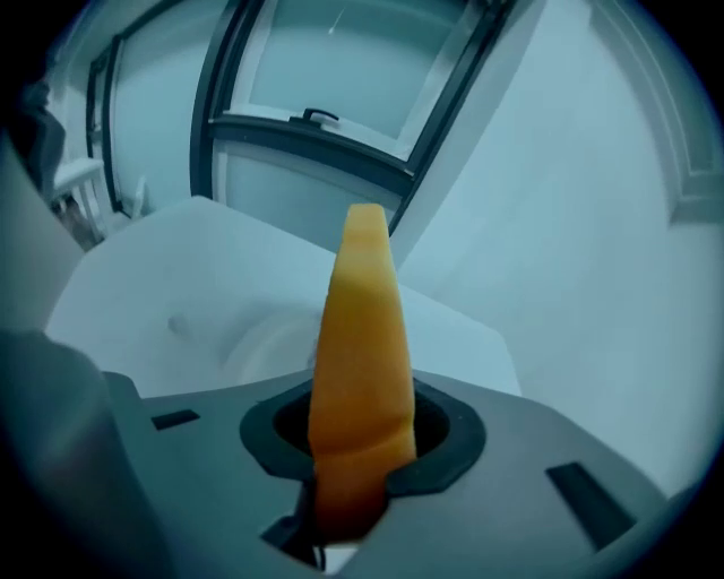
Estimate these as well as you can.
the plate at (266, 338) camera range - 16 centimetres
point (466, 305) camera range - 43 centimetres
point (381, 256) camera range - 8 centimetres
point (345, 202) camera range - 62 centimetres
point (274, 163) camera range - 53 centimetres
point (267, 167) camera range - 55 centimetres
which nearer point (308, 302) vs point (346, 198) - Point (308, 302)
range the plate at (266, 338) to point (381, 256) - 15 centimetres
